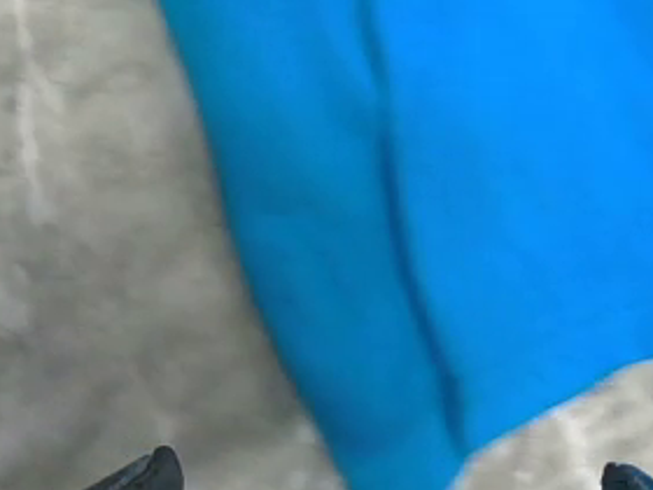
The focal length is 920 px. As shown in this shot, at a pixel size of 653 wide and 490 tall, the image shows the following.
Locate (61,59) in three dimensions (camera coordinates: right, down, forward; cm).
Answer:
(-5.1, -3.6, 19.2)

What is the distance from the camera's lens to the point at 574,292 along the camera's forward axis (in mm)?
256

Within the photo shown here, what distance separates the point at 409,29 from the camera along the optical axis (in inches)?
8.89

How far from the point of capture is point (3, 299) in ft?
0.61

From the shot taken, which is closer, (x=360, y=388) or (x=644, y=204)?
(x=360, y=388)

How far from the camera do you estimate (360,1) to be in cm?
22.2

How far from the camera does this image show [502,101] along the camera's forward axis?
0.24m

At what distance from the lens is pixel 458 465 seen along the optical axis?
0.742 feet

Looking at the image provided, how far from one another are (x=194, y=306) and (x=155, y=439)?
0.03 meters

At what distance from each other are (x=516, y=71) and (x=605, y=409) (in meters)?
0.11

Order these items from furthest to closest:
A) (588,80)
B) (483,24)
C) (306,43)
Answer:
1. (588,80)
2. (483,24)
3. (306,43)

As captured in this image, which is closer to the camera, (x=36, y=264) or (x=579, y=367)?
(x=36, y=264)

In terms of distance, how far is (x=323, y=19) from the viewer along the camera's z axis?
215 millimetres

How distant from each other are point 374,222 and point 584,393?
0.10 metres

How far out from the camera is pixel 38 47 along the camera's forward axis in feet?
0.62

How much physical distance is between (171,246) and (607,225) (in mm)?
128

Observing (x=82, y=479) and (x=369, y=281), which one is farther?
(x=369, y=281)

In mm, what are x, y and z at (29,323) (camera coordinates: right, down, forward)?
(-59, 16, 190)

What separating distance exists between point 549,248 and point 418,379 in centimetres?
5.9

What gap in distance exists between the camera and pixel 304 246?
21.2 centimetres

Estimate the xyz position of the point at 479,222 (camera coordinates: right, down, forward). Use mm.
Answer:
(40, -6, 238)

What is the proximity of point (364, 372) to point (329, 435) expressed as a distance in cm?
1.7

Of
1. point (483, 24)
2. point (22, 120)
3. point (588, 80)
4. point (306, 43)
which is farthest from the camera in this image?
point (588, 80)
